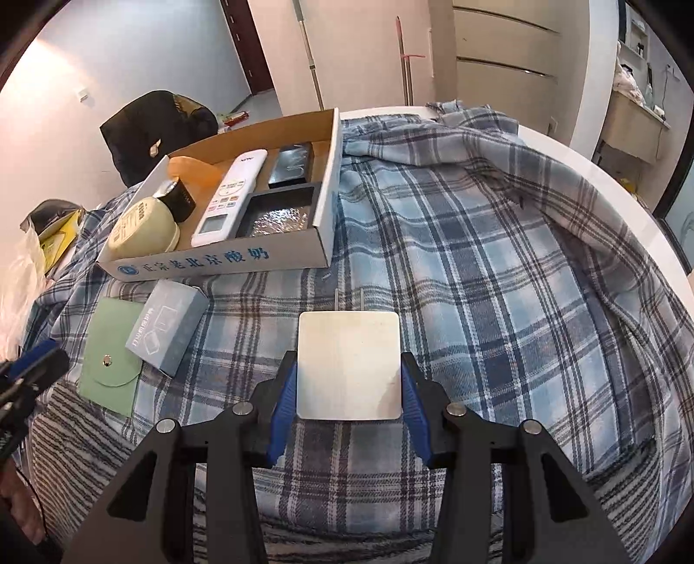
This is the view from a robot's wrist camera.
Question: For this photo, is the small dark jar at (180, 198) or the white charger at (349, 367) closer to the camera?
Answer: white charger

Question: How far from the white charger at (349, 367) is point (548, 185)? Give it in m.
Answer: 0.199

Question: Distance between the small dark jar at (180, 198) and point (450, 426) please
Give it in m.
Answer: 0.288

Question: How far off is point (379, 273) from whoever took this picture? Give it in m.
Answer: 0.167

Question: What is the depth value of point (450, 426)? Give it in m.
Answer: 0.070

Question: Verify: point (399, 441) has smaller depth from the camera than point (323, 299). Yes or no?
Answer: Yes

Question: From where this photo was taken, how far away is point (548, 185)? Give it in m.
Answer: 0.152

